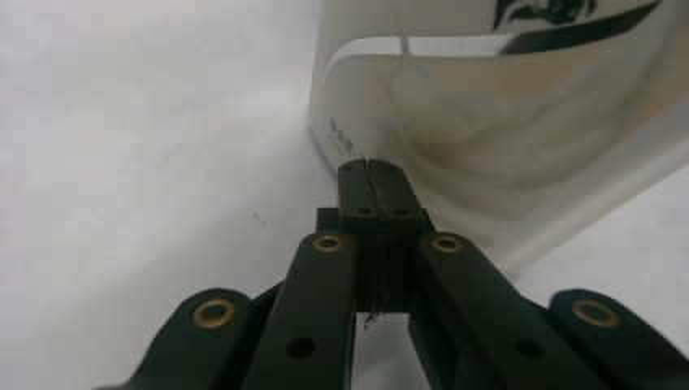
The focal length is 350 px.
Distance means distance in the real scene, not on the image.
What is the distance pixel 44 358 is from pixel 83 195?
5.1 centimetres

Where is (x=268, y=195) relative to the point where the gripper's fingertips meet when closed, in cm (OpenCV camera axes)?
(-3.7, -0.2, 1.7)

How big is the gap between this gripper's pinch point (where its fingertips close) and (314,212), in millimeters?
27

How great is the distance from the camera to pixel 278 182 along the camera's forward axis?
0.132 metres

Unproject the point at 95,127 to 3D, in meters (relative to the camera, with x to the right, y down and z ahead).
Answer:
(-0.095, -0.026, 0.133)

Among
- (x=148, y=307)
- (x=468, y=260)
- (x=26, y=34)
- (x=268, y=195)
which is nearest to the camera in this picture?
(x=468, y=260)

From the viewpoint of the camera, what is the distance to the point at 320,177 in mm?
135

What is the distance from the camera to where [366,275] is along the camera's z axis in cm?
8.3

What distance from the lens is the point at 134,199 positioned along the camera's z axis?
0.400ft

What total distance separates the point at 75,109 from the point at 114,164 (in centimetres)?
3.2

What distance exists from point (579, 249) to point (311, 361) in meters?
0.128

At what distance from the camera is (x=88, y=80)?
0.143 meters

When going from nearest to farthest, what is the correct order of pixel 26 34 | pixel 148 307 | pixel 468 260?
pixel 468 260
pixel 148 307
pixel 26 34

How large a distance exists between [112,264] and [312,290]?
0.277 ft

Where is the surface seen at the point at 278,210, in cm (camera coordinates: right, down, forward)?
(-2.4, 0.5, 12.7)

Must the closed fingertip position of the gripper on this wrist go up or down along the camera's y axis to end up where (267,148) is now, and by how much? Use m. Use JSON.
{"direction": "up", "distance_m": 0.020}

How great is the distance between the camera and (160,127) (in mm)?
137

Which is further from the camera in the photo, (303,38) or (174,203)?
(303,38)

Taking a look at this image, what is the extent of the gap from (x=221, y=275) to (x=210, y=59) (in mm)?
97

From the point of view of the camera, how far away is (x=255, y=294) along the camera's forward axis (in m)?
0.113

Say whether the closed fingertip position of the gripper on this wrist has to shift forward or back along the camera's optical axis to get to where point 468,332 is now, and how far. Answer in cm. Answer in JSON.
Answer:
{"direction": "back", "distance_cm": 5.7}

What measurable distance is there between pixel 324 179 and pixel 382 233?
0.058 meters

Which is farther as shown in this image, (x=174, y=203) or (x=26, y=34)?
(x=26, y=34)

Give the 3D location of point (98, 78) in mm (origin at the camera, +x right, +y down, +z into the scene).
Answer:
(-101, -48, 144)

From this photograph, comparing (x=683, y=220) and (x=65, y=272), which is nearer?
(x=65, y=272)

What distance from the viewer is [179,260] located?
0.376 ft

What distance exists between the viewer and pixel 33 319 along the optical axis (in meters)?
0.102
